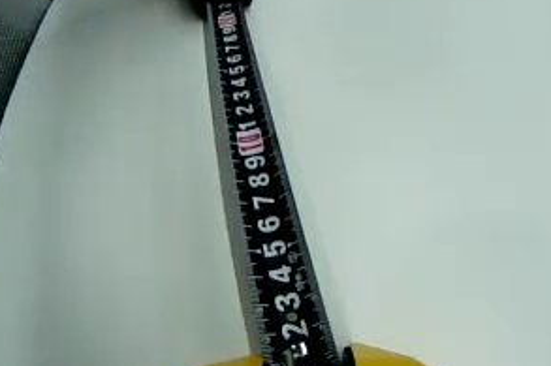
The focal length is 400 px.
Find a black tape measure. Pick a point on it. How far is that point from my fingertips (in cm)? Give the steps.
Where the fingertips would meet: pixel (320, 348), depth ~ 12.5 cm
Black tape measure: pixel (277, 282), depth ~ 12.7 cm
Ahead = object depth - fingertip depth = 12.7 - 12.5 = 0.2 cm
Right of the fingertips ~ -1.4 cm
Down from the fingertips ~ -2.4 cm
Distance = sqrt(ahead**2 + right**2 + down**2) = sqrt(0.2**2 + (-1.4)**2 + (-2.4)**2) = 2.8 cm
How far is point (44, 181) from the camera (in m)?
0.177
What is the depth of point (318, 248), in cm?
15.0
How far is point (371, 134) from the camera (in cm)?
18.1
